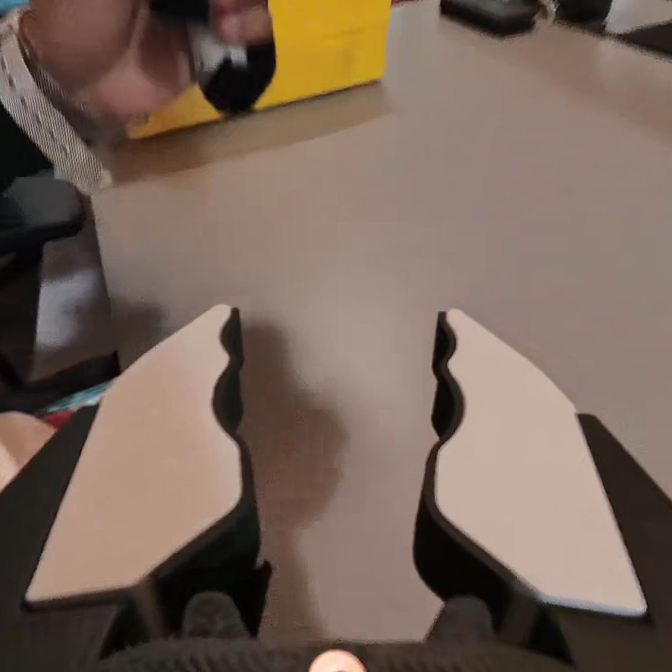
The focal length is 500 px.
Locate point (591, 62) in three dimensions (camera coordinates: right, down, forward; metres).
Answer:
(0.266, -0.286, 0.521)

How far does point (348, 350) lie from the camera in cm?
26.3

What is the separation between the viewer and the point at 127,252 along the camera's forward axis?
341 mm

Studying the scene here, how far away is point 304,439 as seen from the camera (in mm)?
226

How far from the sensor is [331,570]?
0.186 m

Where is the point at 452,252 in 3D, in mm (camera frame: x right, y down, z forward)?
(73, -53, 315)

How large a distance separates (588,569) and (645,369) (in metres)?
0.210

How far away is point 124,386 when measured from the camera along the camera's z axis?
0.097 metres

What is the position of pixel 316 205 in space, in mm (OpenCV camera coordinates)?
(-15, -95, 365)

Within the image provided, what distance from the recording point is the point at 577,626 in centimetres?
5.9

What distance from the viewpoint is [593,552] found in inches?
2.66

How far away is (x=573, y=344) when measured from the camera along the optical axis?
254 millimetres

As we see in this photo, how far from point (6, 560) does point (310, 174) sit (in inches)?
14.56

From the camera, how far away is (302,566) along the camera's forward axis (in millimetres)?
188
